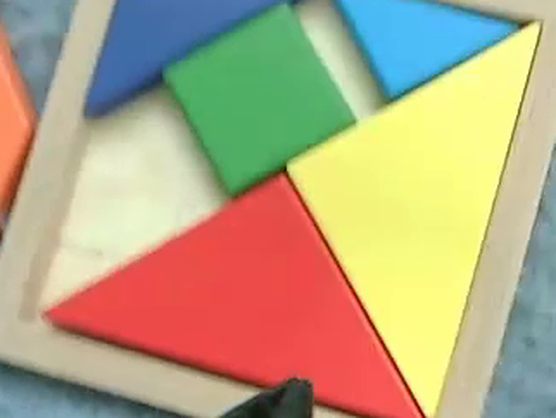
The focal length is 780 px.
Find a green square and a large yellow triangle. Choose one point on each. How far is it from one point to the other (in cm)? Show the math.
Green square: at (259, 97), depth ≈ 18.5 cm
Large yellow triangle: at (429, 209), depth ≈ 18.0 cm
Gap across the image ≈ 4.8 cm
Depth gap = 18.5 - 18.0 = 0.5 cm
Total distance = √(gap across the image² + depth gap²) = √(4.8² + 0.5²) = 4.8 cm
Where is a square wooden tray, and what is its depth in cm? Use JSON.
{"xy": [506, 256], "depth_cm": 17.8}
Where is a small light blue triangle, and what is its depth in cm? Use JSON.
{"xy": [411, 33], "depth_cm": 18.4}
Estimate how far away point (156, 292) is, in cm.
18.4
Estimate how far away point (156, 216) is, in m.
0.191
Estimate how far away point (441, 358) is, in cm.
17.7
